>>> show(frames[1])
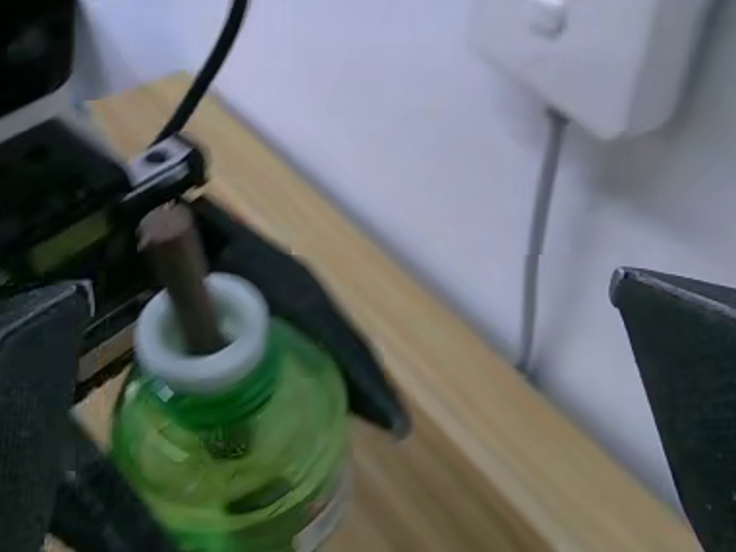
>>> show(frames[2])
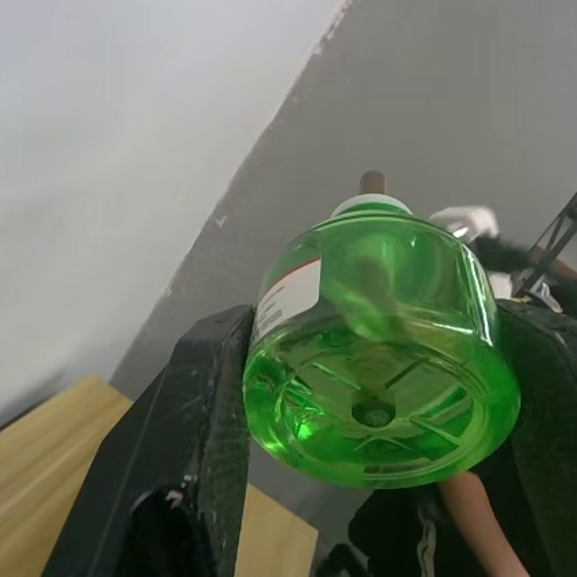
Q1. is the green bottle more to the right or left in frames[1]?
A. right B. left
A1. B

